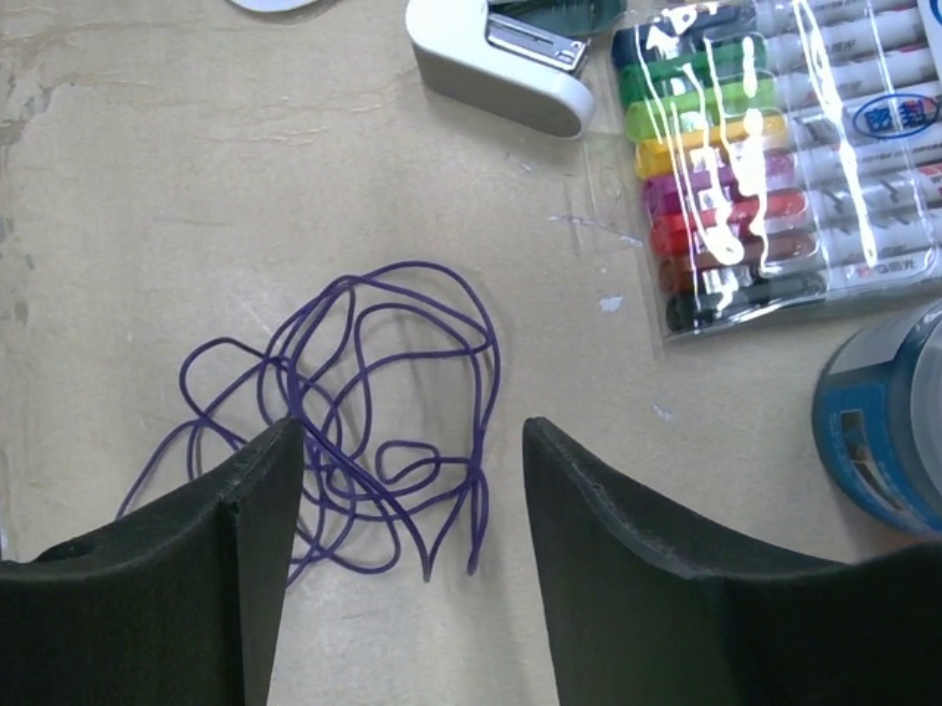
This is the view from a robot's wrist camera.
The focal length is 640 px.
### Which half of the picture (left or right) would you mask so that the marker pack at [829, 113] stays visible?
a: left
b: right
a: left

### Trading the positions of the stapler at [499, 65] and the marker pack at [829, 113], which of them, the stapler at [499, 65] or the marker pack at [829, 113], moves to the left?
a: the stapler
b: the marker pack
b: the marker pack

